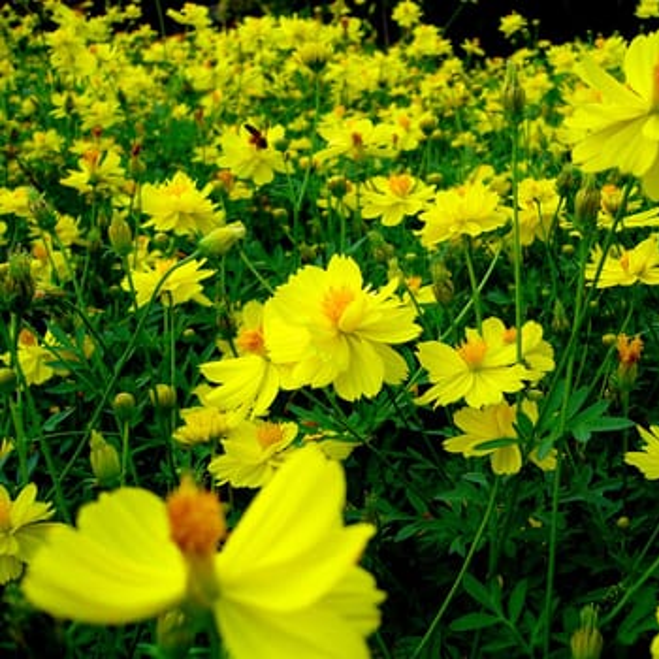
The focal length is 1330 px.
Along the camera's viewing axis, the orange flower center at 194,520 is eleven inches out.
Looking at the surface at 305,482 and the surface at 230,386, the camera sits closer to the surface at 305,482.
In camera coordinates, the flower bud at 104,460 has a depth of sixteen inches.
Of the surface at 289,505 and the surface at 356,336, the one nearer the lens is the surface at 289,505.
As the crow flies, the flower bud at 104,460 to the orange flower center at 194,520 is five inches.
